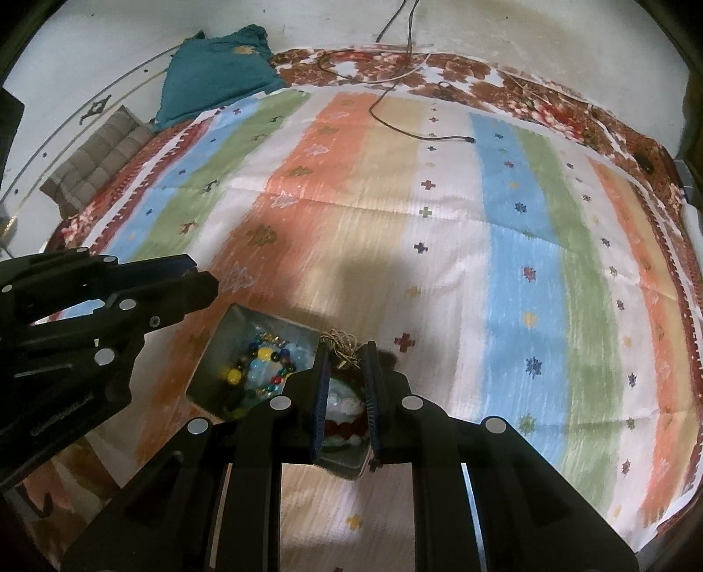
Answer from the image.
Query: Which is farther from the spot the photo was taken from, point x=289, y=242 or point x=459, y=305?
Result: Point x=289, y=242
Query: Quick check: how far is point x=306, y=499 from point x=422, y=118, in millimeters?
Result: Around 618 mm
Query: What's the range from the camera to point x=306, y=499, in millimeters?
Result: Around 169 mm
Query: How much farther from the viewer is point x=541, y=225 than point x=400, y=360, in millimeters?
Result: Around 68 mm
